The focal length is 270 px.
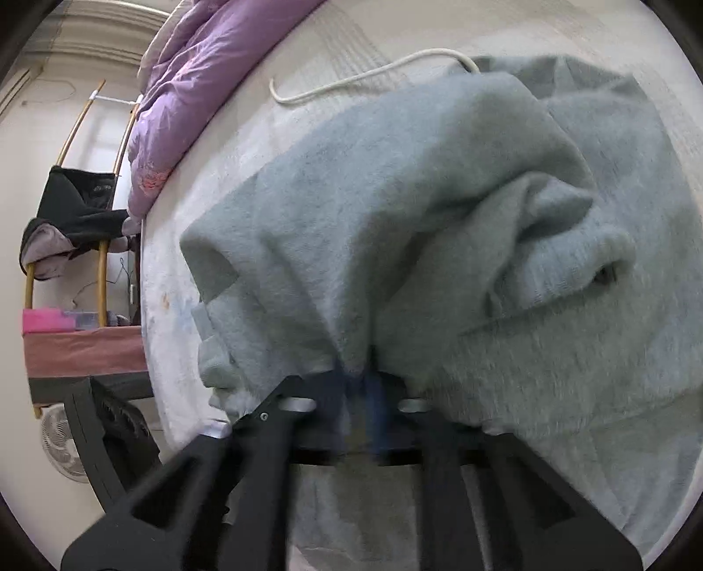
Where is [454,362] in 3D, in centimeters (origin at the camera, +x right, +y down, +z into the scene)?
(4.8, 3.6, 11.9)

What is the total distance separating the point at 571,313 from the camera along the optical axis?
93 millimetres

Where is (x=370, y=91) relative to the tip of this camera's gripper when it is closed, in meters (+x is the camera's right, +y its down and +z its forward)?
(0.011, -0.185, 0.039)

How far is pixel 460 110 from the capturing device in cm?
7.8

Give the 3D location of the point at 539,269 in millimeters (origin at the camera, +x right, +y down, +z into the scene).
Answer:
(74, -7, 90)

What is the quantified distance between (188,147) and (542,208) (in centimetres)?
49.3

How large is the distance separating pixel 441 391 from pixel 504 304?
5.2 cm

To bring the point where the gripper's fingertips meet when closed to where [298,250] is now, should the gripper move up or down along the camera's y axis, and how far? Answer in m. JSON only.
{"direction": "up", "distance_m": 0.050}

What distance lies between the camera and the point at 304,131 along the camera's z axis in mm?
202

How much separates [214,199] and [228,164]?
44 mm

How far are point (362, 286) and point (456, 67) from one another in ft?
0.568

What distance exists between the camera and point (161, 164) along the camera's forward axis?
1.179 feet

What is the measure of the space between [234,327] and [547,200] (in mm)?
154

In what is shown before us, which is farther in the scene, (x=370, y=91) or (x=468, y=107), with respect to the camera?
(x=370, y=91)

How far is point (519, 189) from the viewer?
8.5 cm

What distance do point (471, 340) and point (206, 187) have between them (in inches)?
13.12

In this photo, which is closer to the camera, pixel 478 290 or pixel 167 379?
pixel 478 290

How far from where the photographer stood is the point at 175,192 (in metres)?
0.361

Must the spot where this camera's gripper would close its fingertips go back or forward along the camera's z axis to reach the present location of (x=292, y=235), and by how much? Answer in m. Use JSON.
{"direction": "back", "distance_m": 0.030}

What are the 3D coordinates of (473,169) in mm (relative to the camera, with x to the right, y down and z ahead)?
(44, -43, 86)

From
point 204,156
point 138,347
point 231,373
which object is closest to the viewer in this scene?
point 231,373

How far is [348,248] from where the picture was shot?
8.9cm

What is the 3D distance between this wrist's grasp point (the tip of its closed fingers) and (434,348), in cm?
3.9

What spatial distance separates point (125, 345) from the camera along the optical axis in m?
0.643

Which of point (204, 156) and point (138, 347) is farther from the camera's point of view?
point (138, 347)

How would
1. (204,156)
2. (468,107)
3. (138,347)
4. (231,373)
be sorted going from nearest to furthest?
1. (468,107)
2. (231,373)
3. (204,156)
4. (138,347)

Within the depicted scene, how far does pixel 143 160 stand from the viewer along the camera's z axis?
0.349 meters
